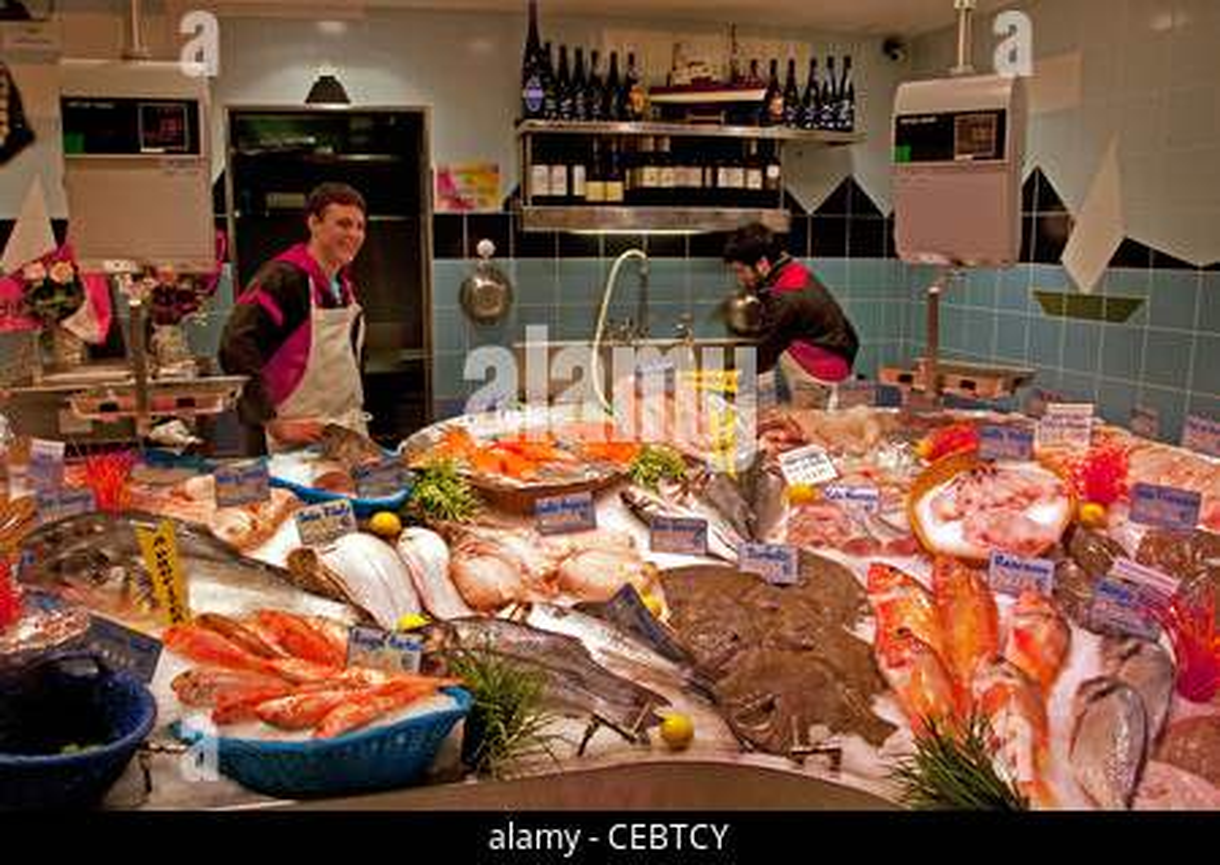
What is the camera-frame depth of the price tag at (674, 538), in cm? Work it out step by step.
Edge pixels: (649, 534), (707, 537)
Real span across the line of sight ~ 14.6 cm
Apparent span = sqrt((707 - 649)**2 + (537 - 534)**2) = 58 px
Focal length ~ 1060 px
Distance = focal length * real span / apparent span = 1060 * 14.6 / 58 = 266.8 cm
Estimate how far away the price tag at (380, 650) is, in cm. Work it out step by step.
Edge pixels: (347, 645), (422, 654)
Real span across the line of sight ~ 13.5 cm
Apparent span = sqrt((422 - 347)**2 + (654 - 645)**2) = 76 px
Distance = focal length * real span / apparent span = 1060 * 13.5 / 76 = 188.3 cm
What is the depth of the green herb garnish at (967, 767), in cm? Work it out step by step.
Edge pixels: (898, 798), (1026, 798)
Real span across the line of sight ~ 19.8 cm
Apparent span = 1026 - 898 = 128 px
Distance = focal length * real span / apparent span = 1060 * 19.8 / 128 = 164.0 cm
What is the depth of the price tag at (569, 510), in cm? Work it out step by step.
Edge pixels: (535, 517), (595, 508)
Real span across the line of sight ~ 15.4 cm
Apparent span = sqrt((595 - 535)**2 + (517 - 508)**2) = 61 px
Distance = focal length * real span / apparent span = 1060 * 15.4 / 61 = 267.6 cm
